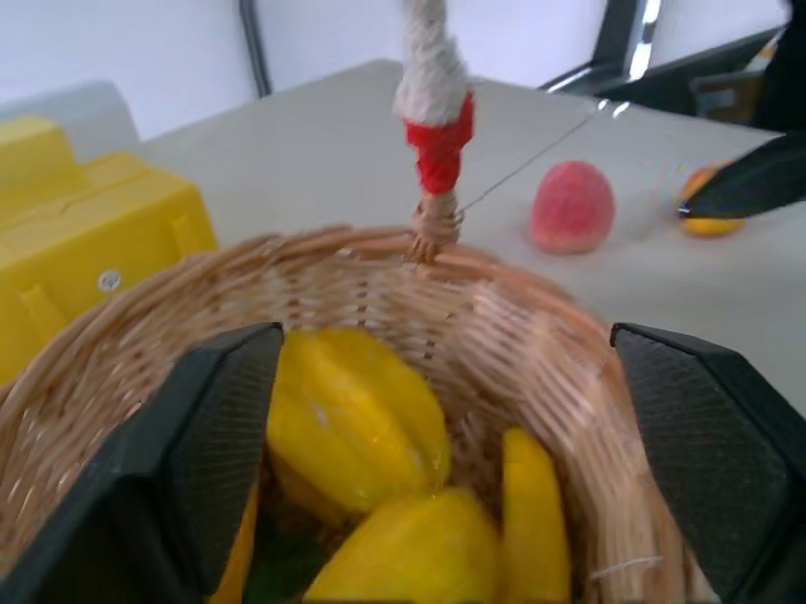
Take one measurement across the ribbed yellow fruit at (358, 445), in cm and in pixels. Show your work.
Actual size ≈ 7.8 cm
Edge pixels: (351, 330), (363, 512)
Size in pixels = √((363 - 351)² + (512 - 330)²) = 182 px
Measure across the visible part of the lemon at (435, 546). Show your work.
Actual size ≈ 5.2 cm
Edge pixels: (341, 546), (500, 546)
Size in pixels = 500 - 341 = 159 px
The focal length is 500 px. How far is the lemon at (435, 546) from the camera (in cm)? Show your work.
Distance from the camera = focal length · actual size / size in pixels = 500 · 5.2 / 159 = 16.4 cm
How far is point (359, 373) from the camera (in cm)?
20.0
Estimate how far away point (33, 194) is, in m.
0.315
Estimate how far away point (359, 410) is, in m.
0.188
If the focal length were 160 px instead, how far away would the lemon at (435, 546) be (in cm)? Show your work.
Distance from the camera = focal length · actual size / size in pixels = 160 · 5.2 / 159 = 5.2 cm
